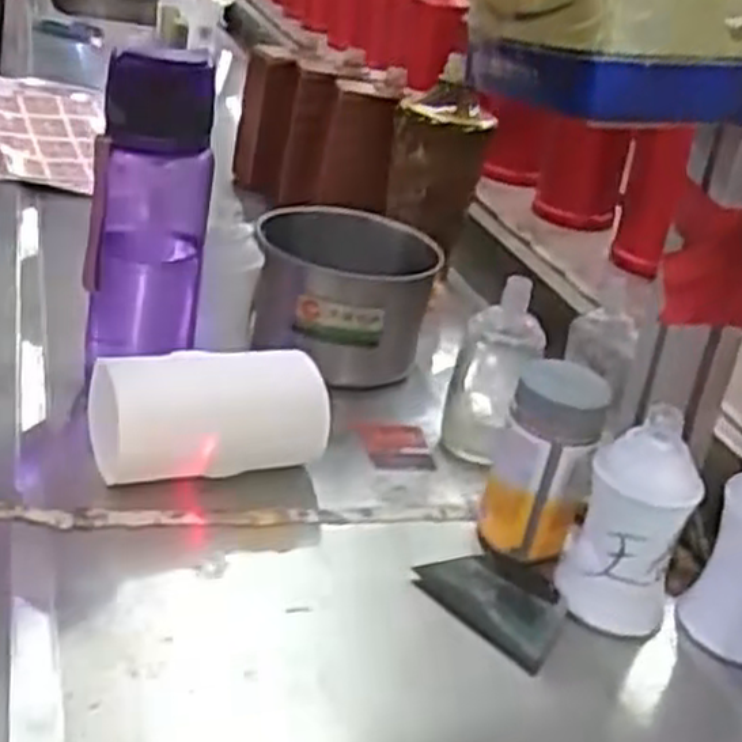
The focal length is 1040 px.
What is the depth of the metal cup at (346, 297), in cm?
79.4
